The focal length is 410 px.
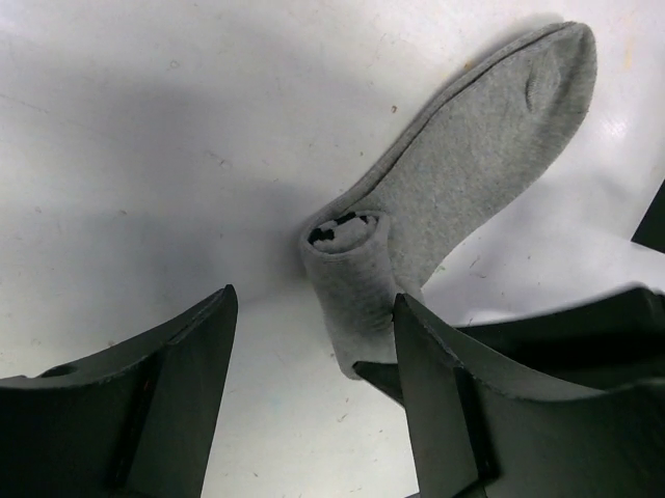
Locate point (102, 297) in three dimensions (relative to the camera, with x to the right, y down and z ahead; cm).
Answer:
(-7.8, 1.6, 13.7)

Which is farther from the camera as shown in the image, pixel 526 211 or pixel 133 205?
pixel 526 211

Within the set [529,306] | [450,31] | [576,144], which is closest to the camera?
[450,31]

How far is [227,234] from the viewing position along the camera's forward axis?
0.15 meters

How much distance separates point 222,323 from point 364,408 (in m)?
0.16

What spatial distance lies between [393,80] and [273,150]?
0.190ft

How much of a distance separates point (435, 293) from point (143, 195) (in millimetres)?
173

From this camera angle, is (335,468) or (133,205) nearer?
(133,205)

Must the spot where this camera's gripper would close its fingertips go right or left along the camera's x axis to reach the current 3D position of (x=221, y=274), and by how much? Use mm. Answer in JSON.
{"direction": "left", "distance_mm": 37}

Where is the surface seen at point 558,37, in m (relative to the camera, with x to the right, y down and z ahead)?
(0.108, -0.101, 0.190)

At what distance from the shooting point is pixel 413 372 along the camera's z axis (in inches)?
4.54

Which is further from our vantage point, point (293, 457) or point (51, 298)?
point (293, 457)

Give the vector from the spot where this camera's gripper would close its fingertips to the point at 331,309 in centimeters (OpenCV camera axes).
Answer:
(0.6, 0.7, 2.3)

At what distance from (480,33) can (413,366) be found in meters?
0.15

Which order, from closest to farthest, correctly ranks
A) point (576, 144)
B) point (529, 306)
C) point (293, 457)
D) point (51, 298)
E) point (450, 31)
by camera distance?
point (51, 298), point (450, 31), point (293, 457), point (576, 144), point (529, 306)

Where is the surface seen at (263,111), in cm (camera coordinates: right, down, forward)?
(-2.3, -4.8, 14.0)

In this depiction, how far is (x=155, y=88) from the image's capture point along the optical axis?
120mm

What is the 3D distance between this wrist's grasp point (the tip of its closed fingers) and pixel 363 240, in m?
0.03

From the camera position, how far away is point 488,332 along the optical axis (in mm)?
182

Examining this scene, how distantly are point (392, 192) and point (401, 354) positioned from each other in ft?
0.25

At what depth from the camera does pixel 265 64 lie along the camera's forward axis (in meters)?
0.13

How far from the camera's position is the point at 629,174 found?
319mm

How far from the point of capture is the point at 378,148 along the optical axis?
0.571 ft

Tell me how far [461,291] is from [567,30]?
14.9 centimetres

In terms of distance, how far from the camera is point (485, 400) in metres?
0.06

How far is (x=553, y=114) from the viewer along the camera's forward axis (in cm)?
20.9

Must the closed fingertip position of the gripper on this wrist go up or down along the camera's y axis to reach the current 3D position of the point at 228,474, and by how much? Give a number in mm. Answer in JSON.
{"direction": "down", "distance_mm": 100}
